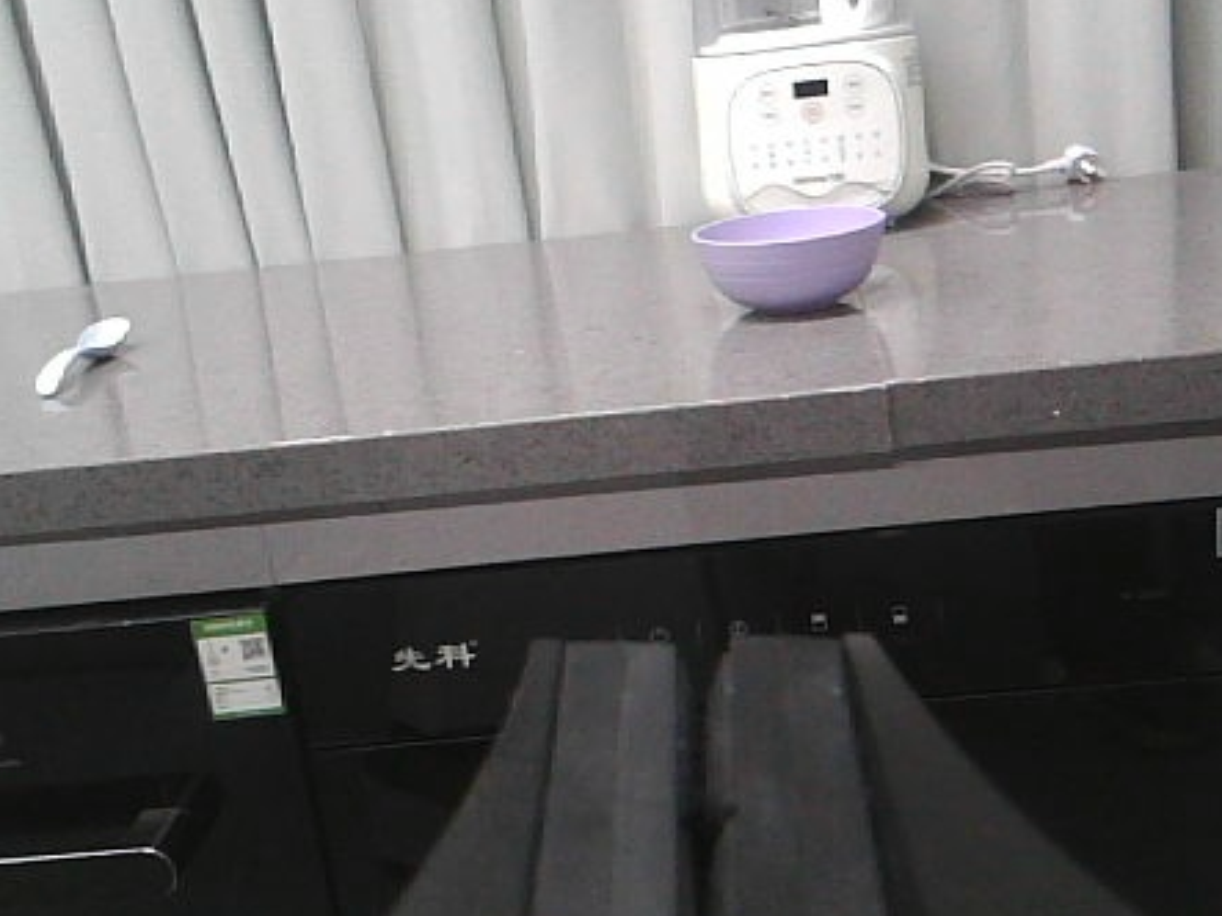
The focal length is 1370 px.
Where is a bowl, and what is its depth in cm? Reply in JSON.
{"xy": [790, 260], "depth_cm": 88.7}
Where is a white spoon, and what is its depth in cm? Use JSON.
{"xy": [103, 337], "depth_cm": 104.4}
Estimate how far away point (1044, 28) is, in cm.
132.7
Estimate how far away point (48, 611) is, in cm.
81.8
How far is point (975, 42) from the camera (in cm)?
132.1
